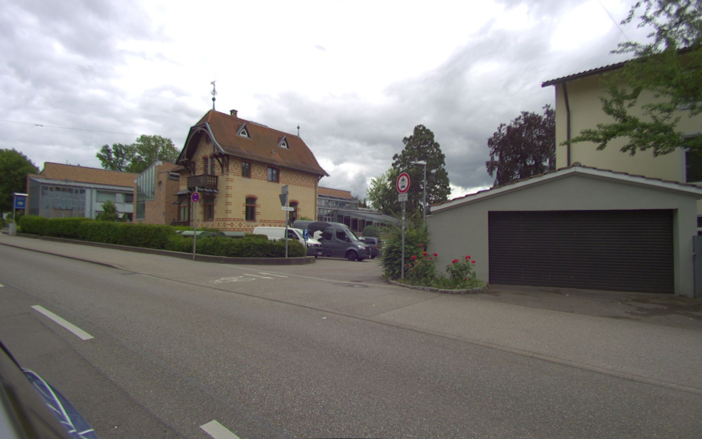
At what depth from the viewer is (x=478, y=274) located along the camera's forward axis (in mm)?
9911

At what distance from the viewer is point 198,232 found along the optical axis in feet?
53.3

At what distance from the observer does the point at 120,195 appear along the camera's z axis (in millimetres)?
55688

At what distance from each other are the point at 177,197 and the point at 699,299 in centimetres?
3474

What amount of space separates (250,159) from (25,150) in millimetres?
46200

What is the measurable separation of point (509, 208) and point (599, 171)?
2.30 m

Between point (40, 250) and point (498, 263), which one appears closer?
point (498, 263)

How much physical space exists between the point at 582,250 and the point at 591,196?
140cm

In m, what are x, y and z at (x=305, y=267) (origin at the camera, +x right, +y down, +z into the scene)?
(-1.40, 1.65, 12.66)

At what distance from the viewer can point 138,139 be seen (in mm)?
77712

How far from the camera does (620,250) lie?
932 centimetres

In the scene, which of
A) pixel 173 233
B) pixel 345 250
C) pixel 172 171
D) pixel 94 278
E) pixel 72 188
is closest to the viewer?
pixel 94 278

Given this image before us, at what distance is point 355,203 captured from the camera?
6563cm

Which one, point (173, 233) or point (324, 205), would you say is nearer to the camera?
point (173, 233)

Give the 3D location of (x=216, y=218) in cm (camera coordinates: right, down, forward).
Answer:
(-1058, 5, 2994)

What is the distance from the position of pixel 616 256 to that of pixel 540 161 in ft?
155

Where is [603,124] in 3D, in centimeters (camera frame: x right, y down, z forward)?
(1116, -392, 1576)

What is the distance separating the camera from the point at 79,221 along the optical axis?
2436 cm

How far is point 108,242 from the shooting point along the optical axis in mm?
19612

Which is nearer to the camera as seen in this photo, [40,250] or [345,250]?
[40,250]

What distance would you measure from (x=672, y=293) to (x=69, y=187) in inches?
2665

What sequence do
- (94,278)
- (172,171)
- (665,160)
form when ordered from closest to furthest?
(94,278), (665,160), (172,171)

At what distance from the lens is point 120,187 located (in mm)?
55368
